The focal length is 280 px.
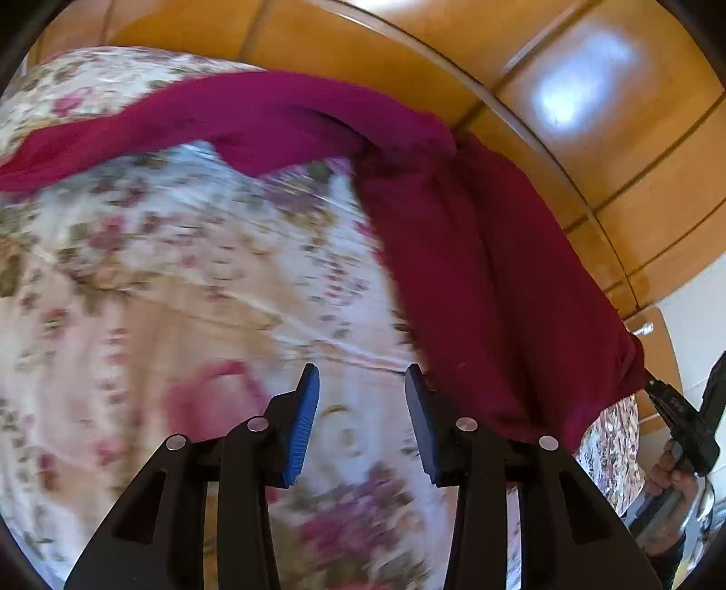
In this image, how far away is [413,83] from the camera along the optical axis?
0.338 meters

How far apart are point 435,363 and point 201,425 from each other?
0.498 feet

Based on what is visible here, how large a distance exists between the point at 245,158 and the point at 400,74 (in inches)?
12.76

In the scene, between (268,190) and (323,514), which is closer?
(323,514)

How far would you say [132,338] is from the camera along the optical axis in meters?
0.102

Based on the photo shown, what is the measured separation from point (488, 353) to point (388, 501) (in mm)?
132

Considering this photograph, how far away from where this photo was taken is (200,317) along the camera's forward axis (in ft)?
0.422

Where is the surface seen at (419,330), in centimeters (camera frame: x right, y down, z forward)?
(4.0, 2.0, 19.7)

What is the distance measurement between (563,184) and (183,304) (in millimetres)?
636

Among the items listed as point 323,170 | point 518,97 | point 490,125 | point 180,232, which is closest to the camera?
point 180,232

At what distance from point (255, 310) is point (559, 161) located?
0.571 meters

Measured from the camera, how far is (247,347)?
13.6 cm

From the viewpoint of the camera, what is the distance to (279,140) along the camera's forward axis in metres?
0.181

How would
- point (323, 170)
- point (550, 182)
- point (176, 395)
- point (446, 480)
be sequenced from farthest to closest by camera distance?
point (550, 182)
point (323, 170)
point (176, 395)
point (446, 480)

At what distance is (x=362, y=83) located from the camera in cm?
34.6

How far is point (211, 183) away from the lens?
16.4cm

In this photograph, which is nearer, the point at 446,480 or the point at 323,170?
the point at 446,480

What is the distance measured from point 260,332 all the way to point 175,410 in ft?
0.206

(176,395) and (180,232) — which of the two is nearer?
(176,395)

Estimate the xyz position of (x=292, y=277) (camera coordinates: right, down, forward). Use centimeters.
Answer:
(-4.4, -1.6, 16.9)

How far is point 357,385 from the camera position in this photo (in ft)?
0.515

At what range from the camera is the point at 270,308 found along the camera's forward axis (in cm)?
15.3

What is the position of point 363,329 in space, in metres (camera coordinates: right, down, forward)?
(0.000, 0.017, 0.177)
